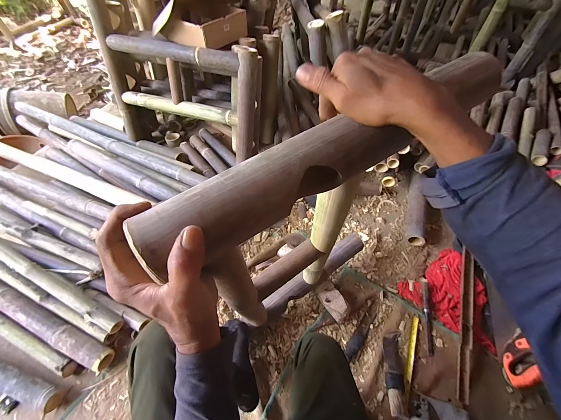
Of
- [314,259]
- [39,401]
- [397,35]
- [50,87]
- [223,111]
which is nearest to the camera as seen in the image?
[314,259]

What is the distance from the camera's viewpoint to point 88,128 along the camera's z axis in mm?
1374

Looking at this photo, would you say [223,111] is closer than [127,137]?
Yes

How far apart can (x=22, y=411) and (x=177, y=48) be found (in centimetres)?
125.0

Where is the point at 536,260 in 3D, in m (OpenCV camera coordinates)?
(0.235, 0.047, 0.244)

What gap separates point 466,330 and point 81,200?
1453mm

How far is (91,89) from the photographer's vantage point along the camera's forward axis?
2022 mm

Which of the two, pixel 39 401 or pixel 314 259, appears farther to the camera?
pixel 39 401

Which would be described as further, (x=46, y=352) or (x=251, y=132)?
(x=251, y=132)

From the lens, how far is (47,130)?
1.436 metres

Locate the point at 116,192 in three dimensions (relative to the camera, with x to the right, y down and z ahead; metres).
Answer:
(-0.678, -0.073, 1.099)

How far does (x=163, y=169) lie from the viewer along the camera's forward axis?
117.3 centimetres

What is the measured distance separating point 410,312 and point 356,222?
0.397 meters

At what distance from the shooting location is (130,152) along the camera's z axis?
1.256m

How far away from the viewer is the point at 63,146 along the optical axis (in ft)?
4.473

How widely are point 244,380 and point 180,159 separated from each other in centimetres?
101.0

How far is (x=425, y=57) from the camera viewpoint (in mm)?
1869

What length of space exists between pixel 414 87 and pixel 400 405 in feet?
2.749

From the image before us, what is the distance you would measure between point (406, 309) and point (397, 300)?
0.118 ft

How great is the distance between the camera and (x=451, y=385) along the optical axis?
790mm

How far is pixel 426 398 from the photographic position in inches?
30.03

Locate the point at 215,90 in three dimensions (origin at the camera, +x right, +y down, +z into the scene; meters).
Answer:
(-0.326, -0.595, 1.326)

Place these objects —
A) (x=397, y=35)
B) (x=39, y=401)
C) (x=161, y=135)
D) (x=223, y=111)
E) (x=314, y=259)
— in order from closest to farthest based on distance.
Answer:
(x=314, y=259), (x=39, y=401), (x=223, y=111), (x=161, y=135), (x=397, y=35)
